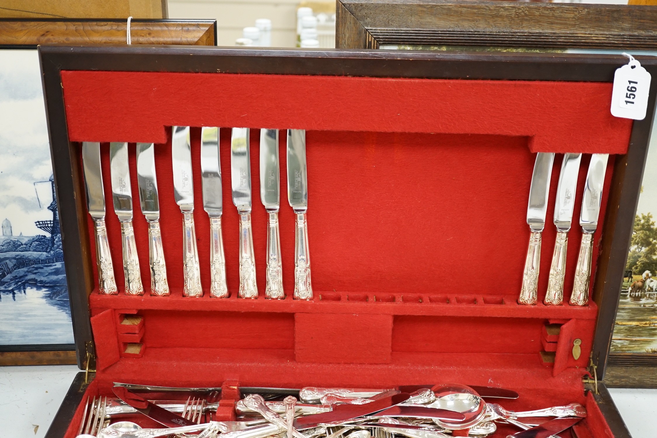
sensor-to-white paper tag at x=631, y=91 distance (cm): 73.7
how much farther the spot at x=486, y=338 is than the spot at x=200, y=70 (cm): 13.7
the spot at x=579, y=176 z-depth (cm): 79.6
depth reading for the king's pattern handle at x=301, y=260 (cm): 83.0
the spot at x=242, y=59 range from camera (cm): 73.7
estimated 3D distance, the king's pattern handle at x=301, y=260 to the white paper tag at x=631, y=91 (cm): 38.0
